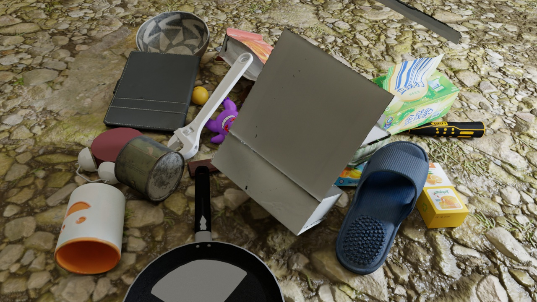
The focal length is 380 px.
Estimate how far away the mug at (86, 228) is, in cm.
55.4
